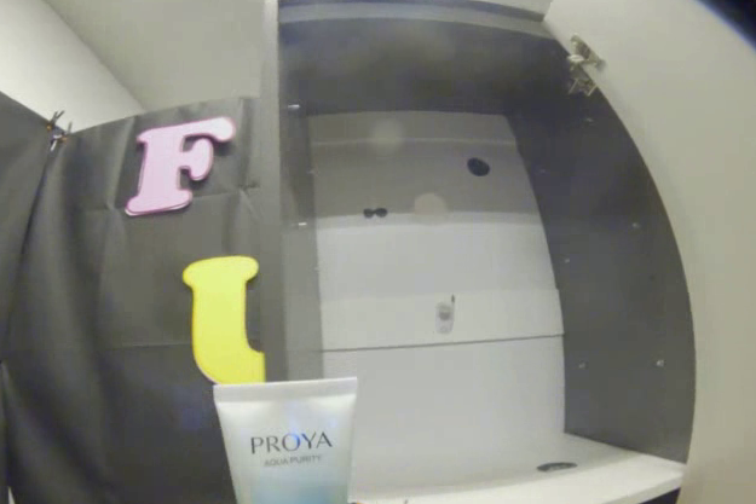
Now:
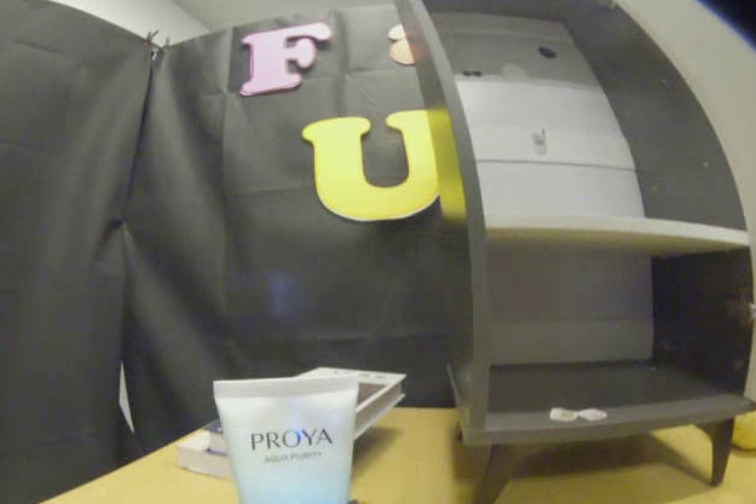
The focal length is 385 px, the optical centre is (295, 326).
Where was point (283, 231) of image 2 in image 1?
[155, 394]
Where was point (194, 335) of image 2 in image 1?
[80, 489]
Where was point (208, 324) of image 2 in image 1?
[88, 480]
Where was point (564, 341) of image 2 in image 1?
out of view
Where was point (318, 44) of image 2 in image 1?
[217, 147]
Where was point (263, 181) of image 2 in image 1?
[137, 334]
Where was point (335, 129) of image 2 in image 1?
[219, 272]
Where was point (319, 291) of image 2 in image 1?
[193, 463]
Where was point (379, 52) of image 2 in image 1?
hidden
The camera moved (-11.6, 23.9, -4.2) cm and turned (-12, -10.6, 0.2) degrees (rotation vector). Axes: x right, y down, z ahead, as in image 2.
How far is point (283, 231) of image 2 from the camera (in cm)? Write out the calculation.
In image 1: (155, 394)
Lens distortion: too large to triangulate
Depth by eye ≈ 84.1 cm
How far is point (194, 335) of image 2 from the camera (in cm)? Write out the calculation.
In image 1: (80, 489)
Lens distortion: too large to triangulate
Depth by eye ≈ 92.5 cm
